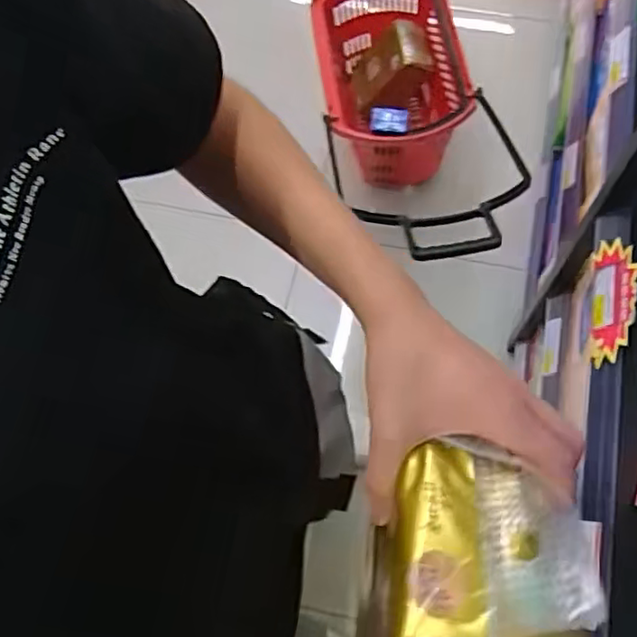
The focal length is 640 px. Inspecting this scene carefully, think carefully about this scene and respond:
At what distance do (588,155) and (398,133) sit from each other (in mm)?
395

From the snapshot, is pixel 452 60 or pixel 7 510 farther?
pixel 452 60

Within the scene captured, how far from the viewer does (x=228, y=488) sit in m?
0.542

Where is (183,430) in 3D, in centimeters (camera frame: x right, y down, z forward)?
(-10.2, 8.3, 53.9)

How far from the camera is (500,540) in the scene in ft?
1.109

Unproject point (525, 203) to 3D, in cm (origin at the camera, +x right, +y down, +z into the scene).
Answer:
(48.0, -26.8, 141.8)

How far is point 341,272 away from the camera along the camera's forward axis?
14.76 inches

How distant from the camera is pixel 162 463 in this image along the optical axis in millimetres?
538

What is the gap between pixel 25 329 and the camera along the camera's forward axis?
525mm

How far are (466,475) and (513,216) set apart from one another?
1.188 m

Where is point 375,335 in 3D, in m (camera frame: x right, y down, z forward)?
(0.035, 0.008, 0.382)

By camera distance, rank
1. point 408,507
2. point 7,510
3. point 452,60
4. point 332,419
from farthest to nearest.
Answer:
point 452,60
point 332,419
point 7,510
point 408,507

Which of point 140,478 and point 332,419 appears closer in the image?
point 140,478

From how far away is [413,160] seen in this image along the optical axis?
130.2 cm

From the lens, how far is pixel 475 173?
138.0cm

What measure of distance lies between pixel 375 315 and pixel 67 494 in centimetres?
29.2

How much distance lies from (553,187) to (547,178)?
0.025 metres

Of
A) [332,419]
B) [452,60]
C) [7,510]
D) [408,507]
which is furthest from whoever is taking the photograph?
[452,60]

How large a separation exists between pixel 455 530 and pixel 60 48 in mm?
398

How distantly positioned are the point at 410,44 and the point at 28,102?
3.705 ft

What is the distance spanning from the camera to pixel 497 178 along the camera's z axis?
1360mm

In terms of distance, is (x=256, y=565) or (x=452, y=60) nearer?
(x=256, y=565)

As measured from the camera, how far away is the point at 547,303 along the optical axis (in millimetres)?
1093
